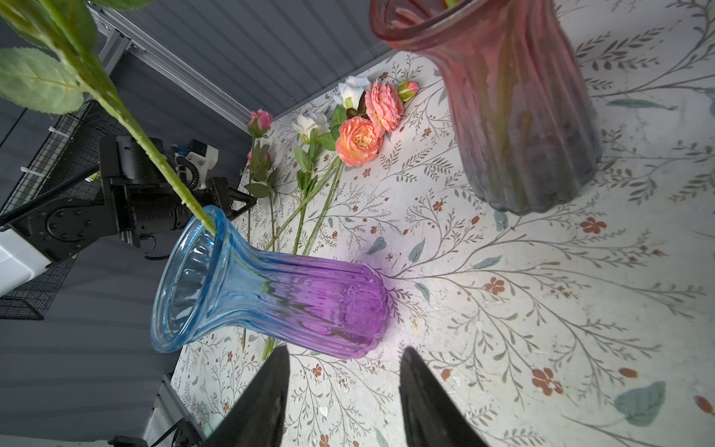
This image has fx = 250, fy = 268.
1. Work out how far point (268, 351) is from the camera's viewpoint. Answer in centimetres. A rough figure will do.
42 cm
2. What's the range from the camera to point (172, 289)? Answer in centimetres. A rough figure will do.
21 cm
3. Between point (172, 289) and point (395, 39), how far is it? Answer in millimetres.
234 mm
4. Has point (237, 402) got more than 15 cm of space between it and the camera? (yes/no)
No
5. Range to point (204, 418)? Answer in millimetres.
480 mm
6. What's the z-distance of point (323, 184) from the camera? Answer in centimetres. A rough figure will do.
49 cm
